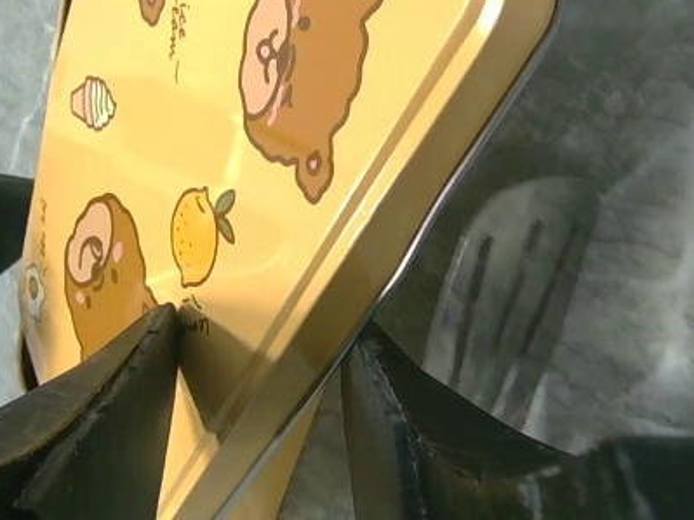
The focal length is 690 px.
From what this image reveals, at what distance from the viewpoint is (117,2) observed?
0.155 metres

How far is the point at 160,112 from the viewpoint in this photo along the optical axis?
145 mm

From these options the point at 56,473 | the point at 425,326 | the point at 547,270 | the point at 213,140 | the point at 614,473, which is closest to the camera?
the point at 614,473

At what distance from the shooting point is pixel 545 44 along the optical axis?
9.5cm

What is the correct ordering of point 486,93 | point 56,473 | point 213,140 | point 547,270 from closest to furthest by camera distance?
point 56,473 → point 486,93 → point 213,140 → point 547,270

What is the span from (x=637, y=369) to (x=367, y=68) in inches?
3.27

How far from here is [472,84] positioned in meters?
0.093

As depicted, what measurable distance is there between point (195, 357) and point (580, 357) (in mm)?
80

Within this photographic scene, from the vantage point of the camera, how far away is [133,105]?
0.502 ft

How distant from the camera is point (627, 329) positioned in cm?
14.1

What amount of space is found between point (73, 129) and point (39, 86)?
0.210 metres

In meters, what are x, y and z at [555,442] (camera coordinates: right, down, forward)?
(0.045, 0.040, 0.154)

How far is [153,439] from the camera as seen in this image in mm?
118

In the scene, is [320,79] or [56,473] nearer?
[56,473]

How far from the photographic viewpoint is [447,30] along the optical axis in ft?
0.299

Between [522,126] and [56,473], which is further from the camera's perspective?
[522,126]

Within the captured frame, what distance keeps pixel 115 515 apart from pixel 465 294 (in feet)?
0.328

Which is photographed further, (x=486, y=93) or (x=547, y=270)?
(x=547, y=270)

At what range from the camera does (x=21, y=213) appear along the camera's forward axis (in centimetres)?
26.1

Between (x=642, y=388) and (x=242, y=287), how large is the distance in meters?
0.081

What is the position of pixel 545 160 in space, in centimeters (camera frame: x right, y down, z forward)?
(4.2, -2.1, 15.0)

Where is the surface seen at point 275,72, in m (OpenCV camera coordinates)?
(-0.012, -0.032, 0.116)

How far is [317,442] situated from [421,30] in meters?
0.149
